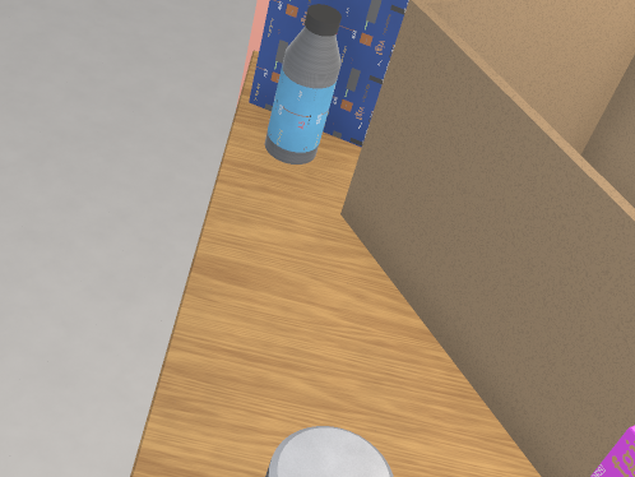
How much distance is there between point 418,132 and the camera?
0.741 metres

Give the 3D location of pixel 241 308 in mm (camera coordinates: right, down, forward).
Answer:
(-61, 56, 753)

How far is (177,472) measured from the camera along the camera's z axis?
63.1 centimetres

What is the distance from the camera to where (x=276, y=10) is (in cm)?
88.5

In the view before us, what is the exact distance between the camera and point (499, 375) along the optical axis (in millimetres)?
716

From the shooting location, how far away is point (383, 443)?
27.05 inches

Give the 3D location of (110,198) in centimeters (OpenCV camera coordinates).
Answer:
(-40.7, -7.9, 185.6)

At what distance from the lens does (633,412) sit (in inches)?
23.90

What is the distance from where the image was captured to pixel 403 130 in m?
0.757

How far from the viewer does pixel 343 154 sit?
0.930 m
